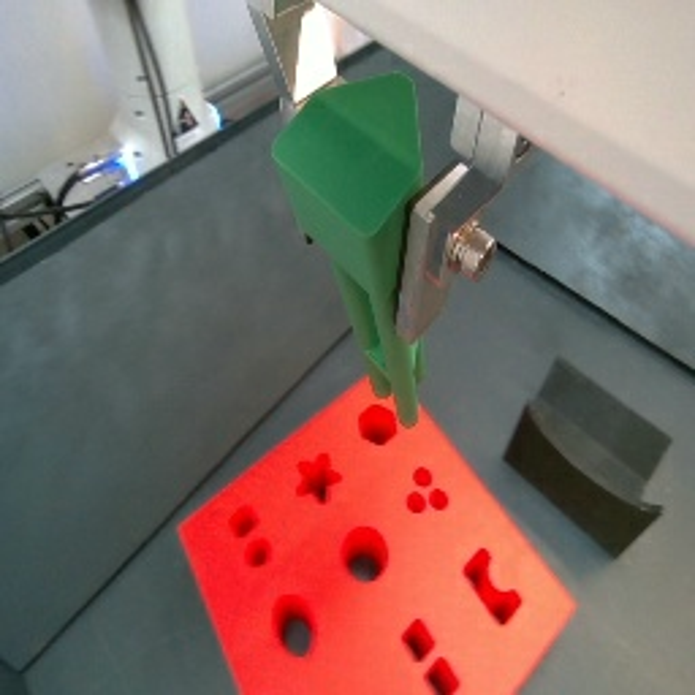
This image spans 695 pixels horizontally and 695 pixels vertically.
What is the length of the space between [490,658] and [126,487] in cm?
32.6

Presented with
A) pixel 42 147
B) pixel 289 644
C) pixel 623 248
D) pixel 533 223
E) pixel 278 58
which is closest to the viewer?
pixel 278 58

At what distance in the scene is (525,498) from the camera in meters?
0.423

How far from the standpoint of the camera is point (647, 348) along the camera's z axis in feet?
1.697

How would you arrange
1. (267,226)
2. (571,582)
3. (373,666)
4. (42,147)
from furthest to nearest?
(42,147) > (267,226) > (571,582) > (373,666)

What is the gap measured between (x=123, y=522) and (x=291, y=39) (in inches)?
14.64

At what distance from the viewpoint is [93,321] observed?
1.239 feet

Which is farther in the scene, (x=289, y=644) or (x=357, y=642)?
(x=289, y=644)

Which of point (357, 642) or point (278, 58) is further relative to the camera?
point (357, 642)

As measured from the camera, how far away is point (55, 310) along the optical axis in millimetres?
362

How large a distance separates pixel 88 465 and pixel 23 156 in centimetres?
55.4

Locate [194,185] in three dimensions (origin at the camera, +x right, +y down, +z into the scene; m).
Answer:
(-0.147, -0.125, 0.427)

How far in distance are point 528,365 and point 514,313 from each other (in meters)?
0.064

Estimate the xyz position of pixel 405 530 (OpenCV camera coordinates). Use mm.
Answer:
(56, 113, 356)

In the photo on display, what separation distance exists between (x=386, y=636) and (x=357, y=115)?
287mm

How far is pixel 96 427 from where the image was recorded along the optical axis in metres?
0.377

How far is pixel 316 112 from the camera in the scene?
12.9 cm

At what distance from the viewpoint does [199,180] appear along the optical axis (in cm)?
43.1

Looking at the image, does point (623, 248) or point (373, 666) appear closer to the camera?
point (373, 666)

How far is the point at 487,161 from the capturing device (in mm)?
105

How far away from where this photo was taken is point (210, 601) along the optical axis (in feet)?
1.078

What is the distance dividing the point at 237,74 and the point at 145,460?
0.764 metres

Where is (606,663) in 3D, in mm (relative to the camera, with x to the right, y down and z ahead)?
(223, 196, 350)
